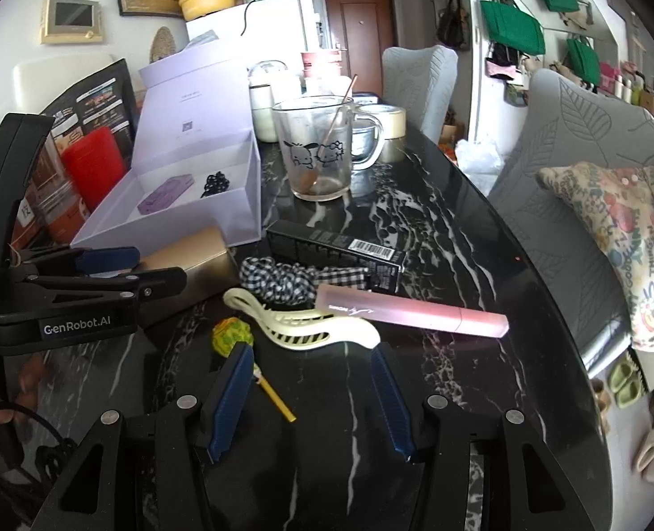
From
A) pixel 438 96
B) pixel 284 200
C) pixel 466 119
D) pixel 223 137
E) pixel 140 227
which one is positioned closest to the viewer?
pixel 140 227

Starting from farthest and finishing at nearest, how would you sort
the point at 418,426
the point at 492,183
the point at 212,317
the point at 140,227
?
1. the point at 492,183
2. the point at 140,227
3. the point at 212,317
4. the point at 418,426

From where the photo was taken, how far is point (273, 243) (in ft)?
0.771

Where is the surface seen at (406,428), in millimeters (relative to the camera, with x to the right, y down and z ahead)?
(24, 48, 70)

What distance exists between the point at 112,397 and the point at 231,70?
0.544 m

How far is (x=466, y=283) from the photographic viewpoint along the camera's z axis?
0.201m

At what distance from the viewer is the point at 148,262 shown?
0.192 meters

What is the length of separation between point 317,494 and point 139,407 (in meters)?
0.132

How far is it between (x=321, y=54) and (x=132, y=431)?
621mm

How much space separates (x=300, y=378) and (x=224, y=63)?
57.0 centimetres

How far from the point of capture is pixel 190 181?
0.375m

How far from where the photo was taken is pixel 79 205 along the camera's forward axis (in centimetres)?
27.4

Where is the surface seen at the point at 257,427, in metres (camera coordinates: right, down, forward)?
(-0.039, 0.093, 0.135)

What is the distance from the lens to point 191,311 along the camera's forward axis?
0.202m

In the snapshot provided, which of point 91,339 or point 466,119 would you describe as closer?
point 91,339

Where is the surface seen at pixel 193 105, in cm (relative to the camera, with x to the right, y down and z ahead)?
(-23.2, -28.7, 38.6)

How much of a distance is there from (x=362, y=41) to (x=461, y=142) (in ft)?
8.167

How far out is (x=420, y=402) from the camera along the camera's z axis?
0.077m

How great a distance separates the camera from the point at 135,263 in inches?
7.49

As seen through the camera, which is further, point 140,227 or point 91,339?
point 140,227

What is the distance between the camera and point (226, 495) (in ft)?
0.337

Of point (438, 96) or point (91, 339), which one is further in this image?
point (438, 96)

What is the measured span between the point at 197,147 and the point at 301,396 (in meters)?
0.398
